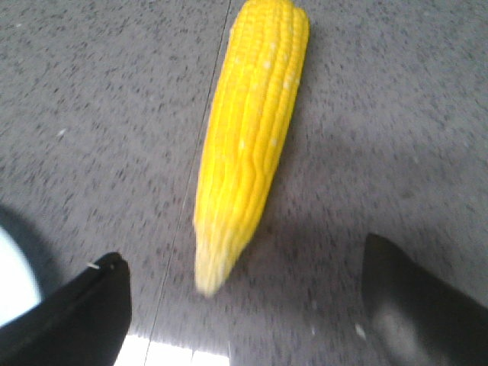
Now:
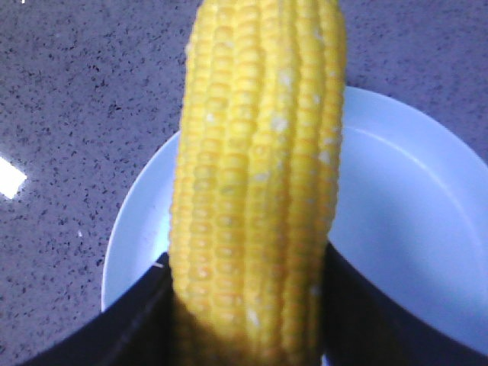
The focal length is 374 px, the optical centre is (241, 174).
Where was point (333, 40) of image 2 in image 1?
moved
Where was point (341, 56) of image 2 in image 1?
moved
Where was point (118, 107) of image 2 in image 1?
out of view
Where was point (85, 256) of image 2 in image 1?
out of view
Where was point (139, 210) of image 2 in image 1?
out of view
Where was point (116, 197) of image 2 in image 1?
out of view
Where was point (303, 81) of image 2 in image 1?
moved
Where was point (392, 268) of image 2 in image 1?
out of view
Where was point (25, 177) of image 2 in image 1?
out of view
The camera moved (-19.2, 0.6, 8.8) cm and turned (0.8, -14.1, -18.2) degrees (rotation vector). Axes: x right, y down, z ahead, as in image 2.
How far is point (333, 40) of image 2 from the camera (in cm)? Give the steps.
Match in image 1: it moved, so can't triangulate
Depth by eye ~ 9.6 cm
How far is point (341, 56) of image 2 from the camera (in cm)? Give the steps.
Match in image 1: it moved, so can't triangulate
Depth by eye ~ 9.8 cm
